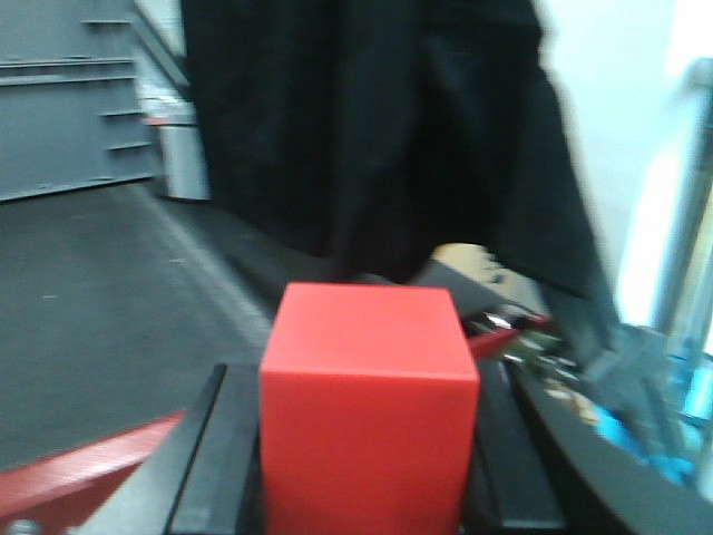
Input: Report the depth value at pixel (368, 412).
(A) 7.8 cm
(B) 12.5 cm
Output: (A)
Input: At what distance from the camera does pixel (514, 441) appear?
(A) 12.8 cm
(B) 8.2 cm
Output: (B)
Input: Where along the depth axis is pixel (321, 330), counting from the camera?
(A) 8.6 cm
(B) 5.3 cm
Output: (A)
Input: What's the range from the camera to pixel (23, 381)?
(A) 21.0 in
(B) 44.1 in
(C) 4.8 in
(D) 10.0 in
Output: (A)
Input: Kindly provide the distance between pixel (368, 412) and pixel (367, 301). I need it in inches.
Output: 0.9 in
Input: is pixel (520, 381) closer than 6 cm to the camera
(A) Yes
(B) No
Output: (B)
